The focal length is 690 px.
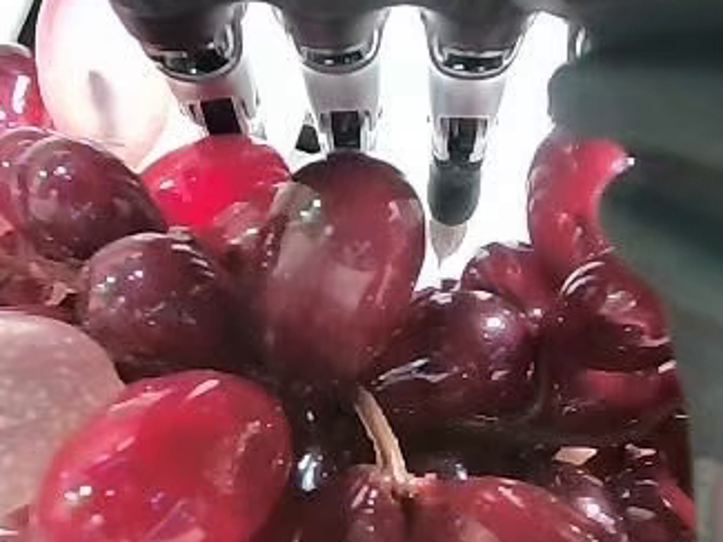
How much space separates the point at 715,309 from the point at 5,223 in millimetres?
125

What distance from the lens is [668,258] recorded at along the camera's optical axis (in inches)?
2.36

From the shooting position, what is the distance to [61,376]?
0.096 metres

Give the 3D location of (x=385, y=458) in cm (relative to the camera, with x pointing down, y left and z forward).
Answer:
(2.8, -0.3, 10.0)

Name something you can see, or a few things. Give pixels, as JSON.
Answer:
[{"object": "red grapes", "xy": [283, 454]}]

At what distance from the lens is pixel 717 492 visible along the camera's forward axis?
0.215 feet

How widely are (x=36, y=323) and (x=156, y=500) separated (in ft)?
0.117

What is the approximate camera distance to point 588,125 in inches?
2.53

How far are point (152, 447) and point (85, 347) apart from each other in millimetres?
25

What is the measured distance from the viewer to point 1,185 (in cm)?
12.5

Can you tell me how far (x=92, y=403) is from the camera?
0.314 ft

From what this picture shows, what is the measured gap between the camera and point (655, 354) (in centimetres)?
10.1

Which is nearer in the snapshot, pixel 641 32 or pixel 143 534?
pixel 641 32

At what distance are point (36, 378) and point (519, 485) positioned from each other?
6.6cm

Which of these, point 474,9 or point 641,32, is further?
point 474,9

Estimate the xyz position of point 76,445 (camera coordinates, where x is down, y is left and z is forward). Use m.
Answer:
(0.021, 0.034, 0.085)

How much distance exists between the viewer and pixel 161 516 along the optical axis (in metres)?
0.081
